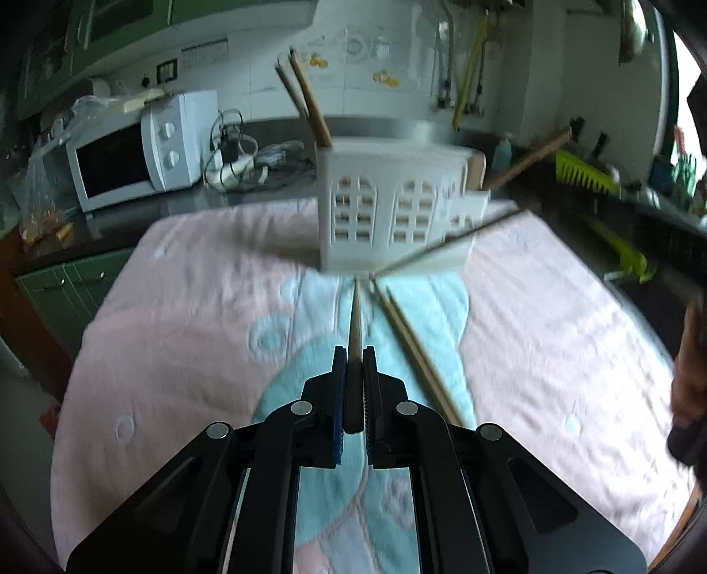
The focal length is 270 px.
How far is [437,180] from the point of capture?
24.7 cm

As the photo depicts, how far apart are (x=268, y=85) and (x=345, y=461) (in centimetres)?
101.7

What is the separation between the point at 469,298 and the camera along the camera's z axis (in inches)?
11.70

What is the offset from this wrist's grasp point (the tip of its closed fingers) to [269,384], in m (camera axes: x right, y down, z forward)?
(-0.071, 0.046, 0.073)

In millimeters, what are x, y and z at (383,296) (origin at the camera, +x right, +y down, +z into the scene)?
(29, 12, 290)

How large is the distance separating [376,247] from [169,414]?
0.263 meters

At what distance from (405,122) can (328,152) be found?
84.6 cm

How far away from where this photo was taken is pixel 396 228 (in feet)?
0.919

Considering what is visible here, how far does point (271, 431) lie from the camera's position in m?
0.068

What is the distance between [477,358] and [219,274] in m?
0.301

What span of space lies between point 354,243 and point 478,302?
0.517 ft

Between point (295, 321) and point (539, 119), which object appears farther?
point (539, 119)

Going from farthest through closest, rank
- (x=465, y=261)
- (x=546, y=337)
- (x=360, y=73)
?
(x=360, y=73) > (x=465, y=261) > (x=546, y=337)

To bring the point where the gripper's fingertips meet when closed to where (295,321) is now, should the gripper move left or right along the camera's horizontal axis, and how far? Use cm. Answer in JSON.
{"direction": "left", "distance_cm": 5.9}

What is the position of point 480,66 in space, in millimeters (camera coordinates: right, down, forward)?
(485, -857, 720)

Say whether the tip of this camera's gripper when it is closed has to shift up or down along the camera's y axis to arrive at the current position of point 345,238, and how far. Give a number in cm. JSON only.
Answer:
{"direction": "up", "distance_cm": 8.5}

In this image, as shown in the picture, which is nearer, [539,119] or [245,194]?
[245,194]

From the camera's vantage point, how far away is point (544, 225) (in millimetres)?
485

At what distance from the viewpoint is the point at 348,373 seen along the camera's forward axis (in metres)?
0.106

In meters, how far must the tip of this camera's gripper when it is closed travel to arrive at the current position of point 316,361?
0.106

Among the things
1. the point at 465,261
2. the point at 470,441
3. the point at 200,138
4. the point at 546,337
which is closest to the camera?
the point at 470,441

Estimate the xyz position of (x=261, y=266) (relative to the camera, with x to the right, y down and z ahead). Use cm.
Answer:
(-11.7, -2.3, 32.0)

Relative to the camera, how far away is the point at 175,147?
0.481m

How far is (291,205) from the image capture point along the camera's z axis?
455 mm

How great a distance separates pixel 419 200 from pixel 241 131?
2.741 ft

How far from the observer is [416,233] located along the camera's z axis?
28.7 cm

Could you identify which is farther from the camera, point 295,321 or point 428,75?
point 428,75
